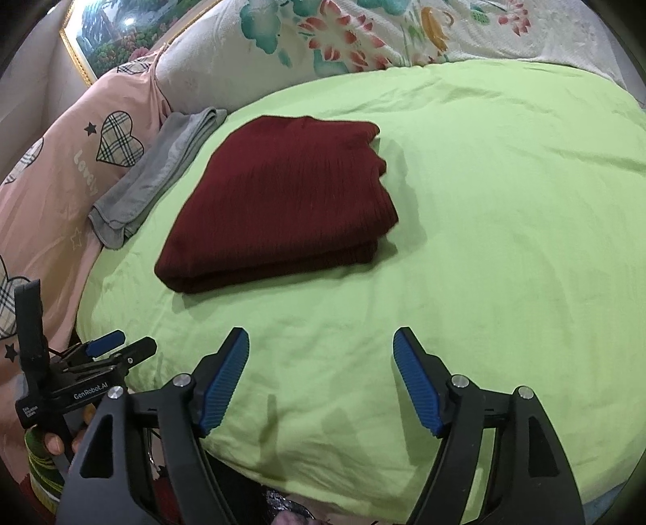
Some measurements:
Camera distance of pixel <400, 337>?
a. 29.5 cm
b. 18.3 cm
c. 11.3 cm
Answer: c
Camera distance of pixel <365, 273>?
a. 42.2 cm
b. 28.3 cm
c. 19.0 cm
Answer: c
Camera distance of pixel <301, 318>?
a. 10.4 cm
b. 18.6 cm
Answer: b
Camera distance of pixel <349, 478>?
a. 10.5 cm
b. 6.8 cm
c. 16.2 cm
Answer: a
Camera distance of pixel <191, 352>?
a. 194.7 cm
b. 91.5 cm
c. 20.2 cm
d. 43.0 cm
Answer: c
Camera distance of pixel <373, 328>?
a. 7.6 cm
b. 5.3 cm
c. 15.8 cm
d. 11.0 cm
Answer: c
